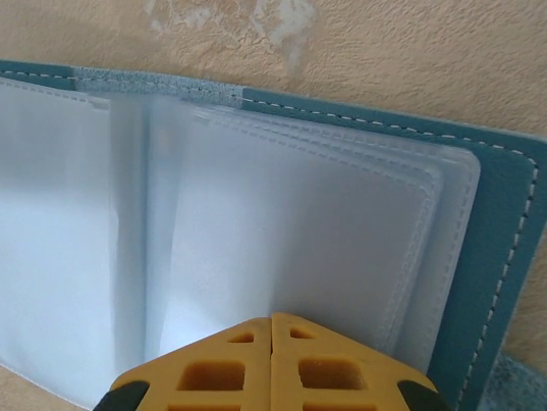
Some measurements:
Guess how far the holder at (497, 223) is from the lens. approx. 68 millimeters
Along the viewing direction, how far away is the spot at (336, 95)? approx. 78 millimeters
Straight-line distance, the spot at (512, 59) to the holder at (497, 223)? approx. 27 millimeters
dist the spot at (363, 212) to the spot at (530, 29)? approx. 40 millimeters
